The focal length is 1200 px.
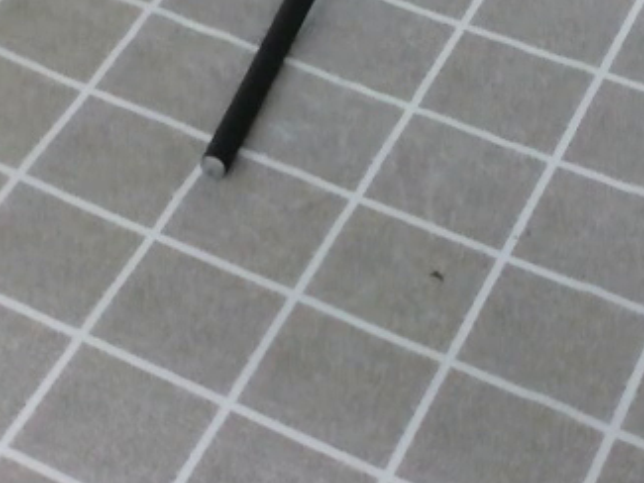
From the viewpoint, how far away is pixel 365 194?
0.357 meters

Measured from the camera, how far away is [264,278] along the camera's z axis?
339 millimetres

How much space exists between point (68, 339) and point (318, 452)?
3.01 inches

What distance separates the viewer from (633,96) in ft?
1.256

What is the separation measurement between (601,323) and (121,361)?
0.437 ft

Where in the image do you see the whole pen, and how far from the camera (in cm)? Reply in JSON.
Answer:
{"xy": [284, 20], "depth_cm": 39.0}

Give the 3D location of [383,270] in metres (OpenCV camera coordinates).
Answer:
(0.018, 0.008, 0.343)

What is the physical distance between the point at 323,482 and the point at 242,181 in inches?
3.90

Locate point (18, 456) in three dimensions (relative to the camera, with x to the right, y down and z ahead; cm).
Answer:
(-7.8, 5.5, 30.6)

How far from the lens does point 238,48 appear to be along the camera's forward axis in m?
0.389

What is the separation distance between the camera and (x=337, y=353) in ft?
1.067

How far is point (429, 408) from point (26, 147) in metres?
0.146

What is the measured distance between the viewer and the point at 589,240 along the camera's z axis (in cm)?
35.4

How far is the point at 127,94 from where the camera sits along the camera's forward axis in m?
0.377

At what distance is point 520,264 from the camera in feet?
1.145
